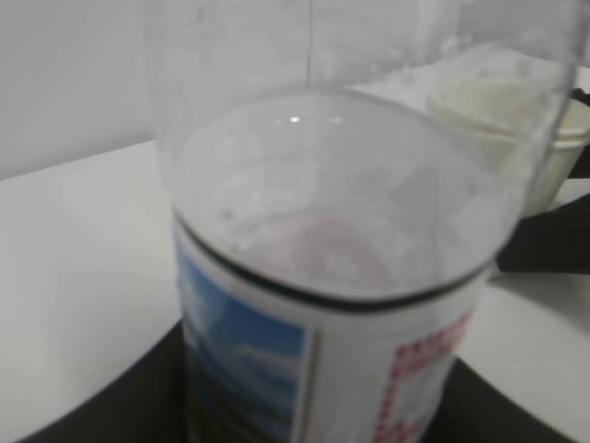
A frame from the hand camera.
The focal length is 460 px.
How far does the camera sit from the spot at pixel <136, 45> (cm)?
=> It's roughly 34.6 cm from the lens.
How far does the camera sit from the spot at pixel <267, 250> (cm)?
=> It's roughly 25.1 cm from the lens.
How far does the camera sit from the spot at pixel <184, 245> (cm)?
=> It's roughly 24.7 cm from the lens.
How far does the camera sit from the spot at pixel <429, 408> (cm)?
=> It's roughly 8.6 cm from the lens.
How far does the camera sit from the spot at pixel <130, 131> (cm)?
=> It's roughly 37.4 cm from the lens.
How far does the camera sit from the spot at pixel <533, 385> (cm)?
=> It's roughly 18.4 cm from the lens.
